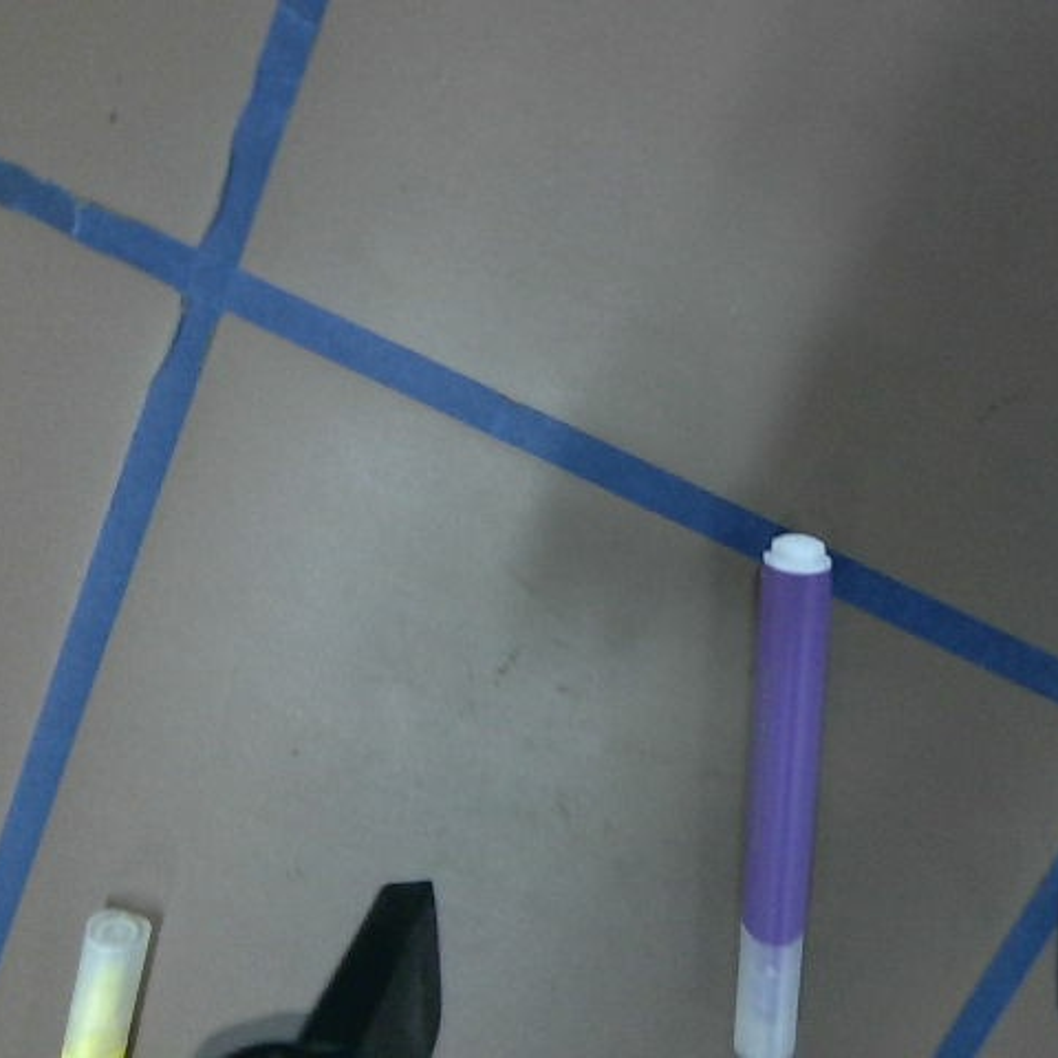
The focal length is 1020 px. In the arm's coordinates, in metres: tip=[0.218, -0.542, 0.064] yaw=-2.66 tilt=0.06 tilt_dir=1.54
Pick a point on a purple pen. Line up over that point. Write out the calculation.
Purple pen: pixel (796, 583)
Spot straight below the gripper: (729, 739)
Offset right in the image: about 0.014 m
Offset up in the image: about 0.037 m
Image right, in the arm's axes = (cos(yaw), sin(yaw)) = (cos(-2.66), sin(-2.66)) = (-0.886, -0.463)
Image up, in the arm's axes = (-sin(yaw), cos(yaw)) = (0.463, -0.886)
Move = offset right * image right + offset up * image up = 0.014 * (-0.886, -0.463) + 0.037 * (0.463, -0.886) = (0.005, -0.039) m
Target = tip + move = (0.218, -0.542) + (0.005, -0.039) = (0.223, -0.581) m
Length of the move = sqrt(0.005^2 + (-0.039)^2) = 0.039 m
Lined up before the move (within 0.02 m)? 0.039 >= 0.02, so no
